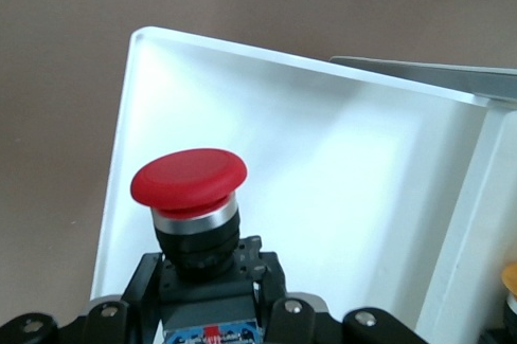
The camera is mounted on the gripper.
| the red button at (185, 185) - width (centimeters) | 3.9 |
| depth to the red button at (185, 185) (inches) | 5.4 |
